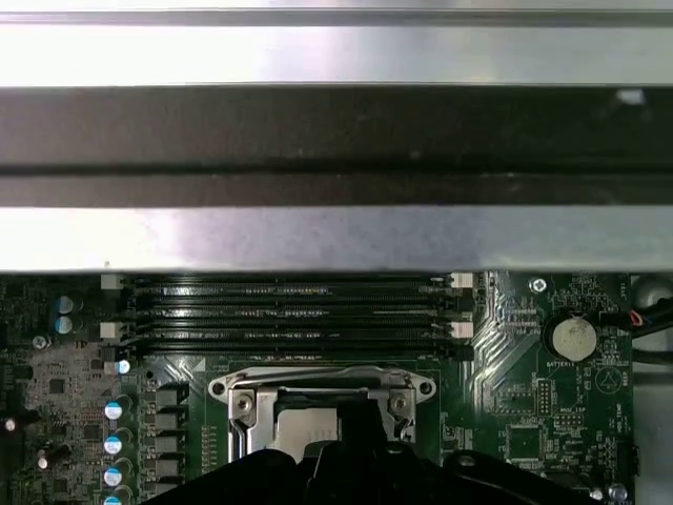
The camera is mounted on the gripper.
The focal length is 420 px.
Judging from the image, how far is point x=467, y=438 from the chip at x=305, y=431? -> 7.4cm
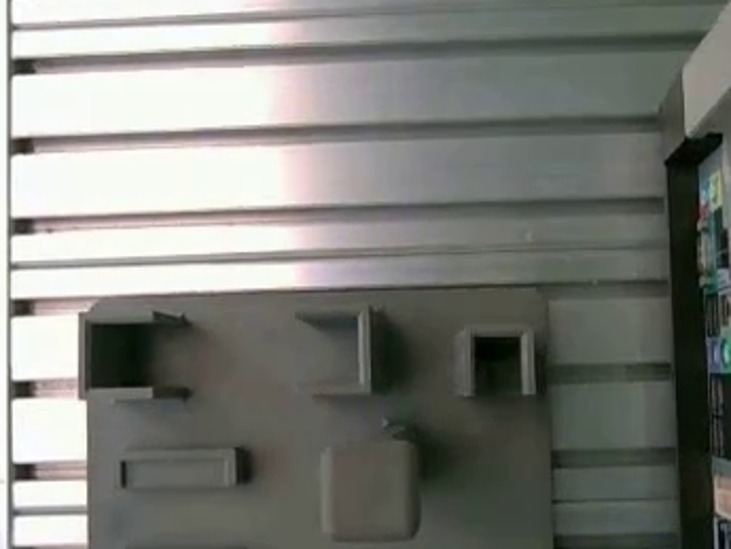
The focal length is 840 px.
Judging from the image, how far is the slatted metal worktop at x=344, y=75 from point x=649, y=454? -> 23.4cm
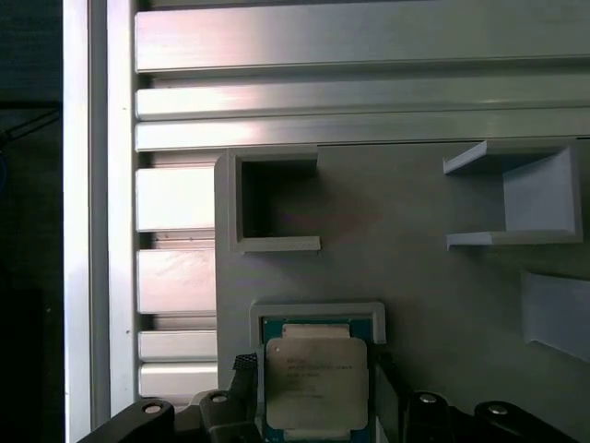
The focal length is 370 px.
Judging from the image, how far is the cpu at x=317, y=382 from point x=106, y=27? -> 20.0cm
